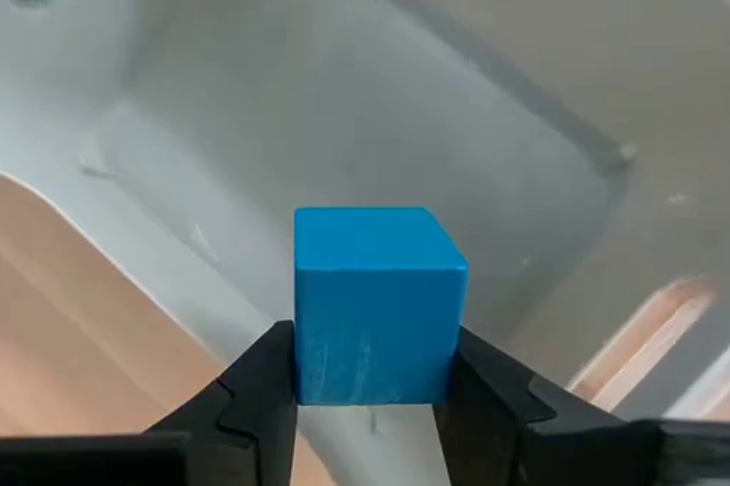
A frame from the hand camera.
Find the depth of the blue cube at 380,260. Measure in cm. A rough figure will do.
From the viewpoint of this photo, the blue cube at 380,260 is 8 cm away.
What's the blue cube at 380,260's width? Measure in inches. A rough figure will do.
To grasp the blue cube at 380,260, the gripper must open about 1 in.
